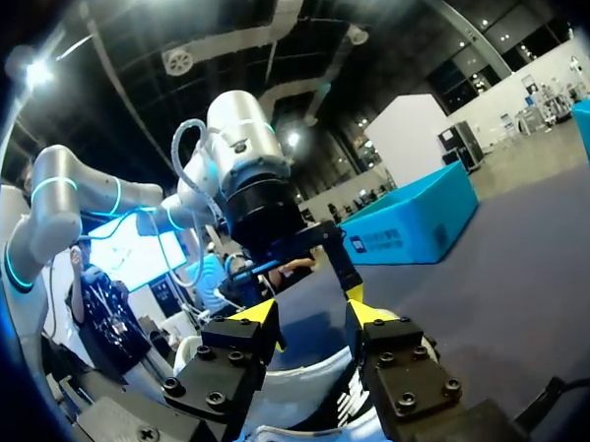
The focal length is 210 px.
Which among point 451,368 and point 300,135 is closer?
point 451,368

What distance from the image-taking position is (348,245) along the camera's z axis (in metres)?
0.627

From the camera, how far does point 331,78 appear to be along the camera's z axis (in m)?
5.830

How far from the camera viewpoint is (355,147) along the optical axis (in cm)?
722.4

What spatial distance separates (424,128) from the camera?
4.497m

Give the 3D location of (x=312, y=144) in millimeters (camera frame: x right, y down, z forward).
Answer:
(663, -3044, 7801)

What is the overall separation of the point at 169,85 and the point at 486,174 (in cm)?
796.3

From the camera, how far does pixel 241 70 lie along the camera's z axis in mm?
4605

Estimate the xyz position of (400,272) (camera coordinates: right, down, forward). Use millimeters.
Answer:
(231, 113, 405)

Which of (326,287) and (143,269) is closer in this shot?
(326,287)

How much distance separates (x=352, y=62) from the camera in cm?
542.2

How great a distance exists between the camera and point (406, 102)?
456.5 centimetres

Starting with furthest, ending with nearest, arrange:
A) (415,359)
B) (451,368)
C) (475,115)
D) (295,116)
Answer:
(295,116) > (475,115) > (451,368) > (415,359)

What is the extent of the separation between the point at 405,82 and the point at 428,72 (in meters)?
0.975

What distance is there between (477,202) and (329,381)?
1.962 feet

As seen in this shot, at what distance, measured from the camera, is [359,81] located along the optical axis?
19.510ft

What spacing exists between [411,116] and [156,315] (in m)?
8.103

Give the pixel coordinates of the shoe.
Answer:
(299, 411)
